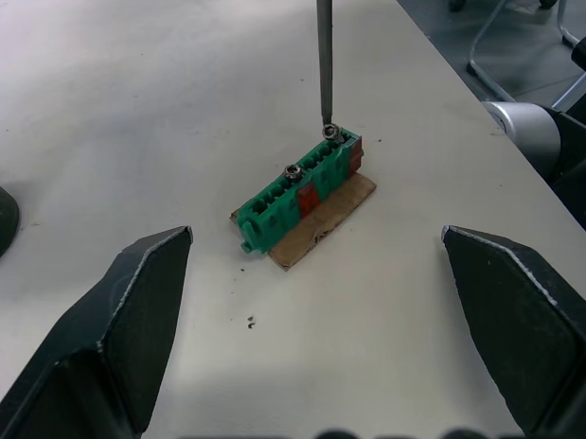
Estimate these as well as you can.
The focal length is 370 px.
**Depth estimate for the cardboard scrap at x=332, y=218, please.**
117 millimeters.

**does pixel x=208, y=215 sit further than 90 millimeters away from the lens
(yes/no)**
Yes

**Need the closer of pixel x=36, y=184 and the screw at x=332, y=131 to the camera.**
The nearer one is the screw at x=332, y=131.

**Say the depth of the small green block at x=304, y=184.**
The small green block at x=304, y=184 sits about 107 millimeters away.

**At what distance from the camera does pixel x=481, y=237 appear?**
Estimated at 86 millimeters.

